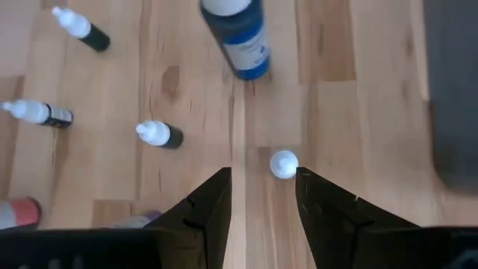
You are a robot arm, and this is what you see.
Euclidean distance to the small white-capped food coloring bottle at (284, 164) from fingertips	41 millimeters.
